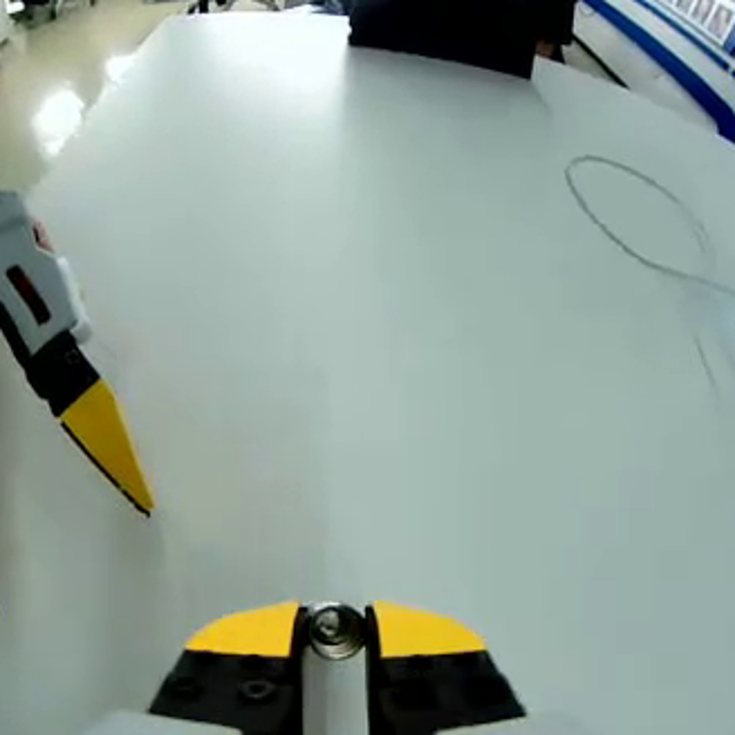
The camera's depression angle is 59 degrees.
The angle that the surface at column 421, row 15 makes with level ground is 88 degrees.
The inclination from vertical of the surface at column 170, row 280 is 90 degrees.
